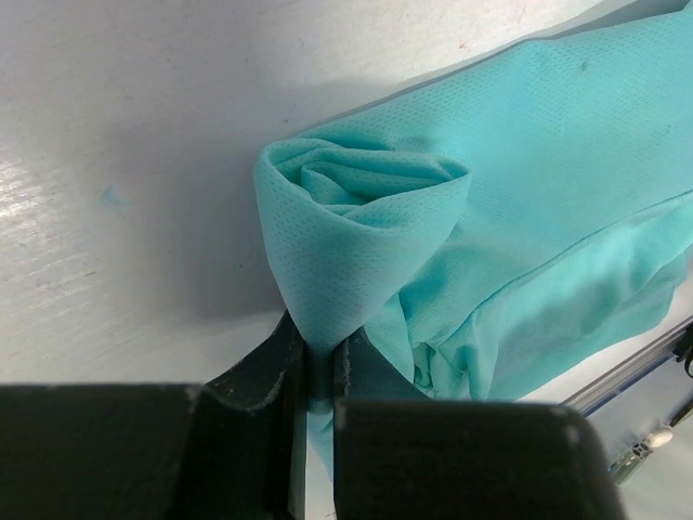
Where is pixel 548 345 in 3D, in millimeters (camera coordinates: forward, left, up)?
(253, -122, -49)

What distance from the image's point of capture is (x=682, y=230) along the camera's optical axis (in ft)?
0.759

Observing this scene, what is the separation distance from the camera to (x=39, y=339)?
113mm

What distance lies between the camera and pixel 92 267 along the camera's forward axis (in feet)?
0.356

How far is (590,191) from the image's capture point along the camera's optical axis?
0.595 ft

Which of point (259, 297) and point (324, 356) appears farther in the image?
point (259, 297)

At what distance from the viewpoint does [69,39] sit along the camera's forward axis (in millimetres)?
80

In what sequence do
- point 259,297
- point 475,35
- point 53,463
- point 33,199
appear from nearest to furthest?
point 53,463, point 33,199, point 475,35, point 259,297

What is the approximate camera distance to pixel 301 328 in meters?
0.115

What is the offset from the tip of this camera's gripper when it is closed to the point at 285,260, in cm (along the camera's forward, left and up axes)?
(-4.0, 0.9, 1.8)

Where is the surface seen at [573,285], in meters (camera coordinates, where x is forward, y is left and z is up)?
(0.226, -0.123, -0.012)

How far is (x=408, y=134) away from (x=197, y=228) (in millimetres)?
66

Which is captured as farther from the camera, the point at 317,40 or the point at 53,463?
the point at 317,40

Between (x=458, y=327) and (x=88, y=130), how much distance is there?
0.153 meters

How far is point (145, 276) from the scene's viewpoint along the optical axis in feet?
0.385

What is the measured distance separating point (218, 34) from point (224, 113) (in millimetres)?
17

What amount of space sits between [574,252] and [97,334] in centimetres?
20.5

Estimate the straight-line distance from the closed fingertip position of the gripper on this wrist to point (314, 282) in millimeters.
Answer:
42

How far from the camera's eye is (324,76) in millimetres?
108

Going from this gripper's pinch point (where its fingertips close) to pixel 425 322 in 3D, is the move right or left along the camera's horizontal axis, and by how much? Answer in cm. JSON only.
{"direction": "right", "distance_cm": 3.8}

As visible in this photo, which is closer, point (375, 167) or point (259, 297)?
point (375, 167)

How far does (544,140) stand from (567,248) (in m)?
0.070

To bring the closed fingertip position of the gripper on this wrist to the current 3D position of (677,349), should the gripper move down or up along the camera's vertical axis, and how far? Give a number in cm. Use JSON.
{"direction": "down", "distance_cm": 8.0}

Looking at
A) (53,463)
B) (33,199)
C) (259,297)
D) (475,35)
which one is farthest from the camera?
(259,297)

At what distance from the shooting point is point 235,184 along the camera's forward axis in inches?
4.48

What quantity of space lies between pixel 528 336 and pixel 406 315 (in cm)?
10.7

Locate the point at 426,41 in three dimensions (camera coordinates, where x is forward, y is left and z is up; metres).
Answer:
(0.115, -0.022, 0.060)
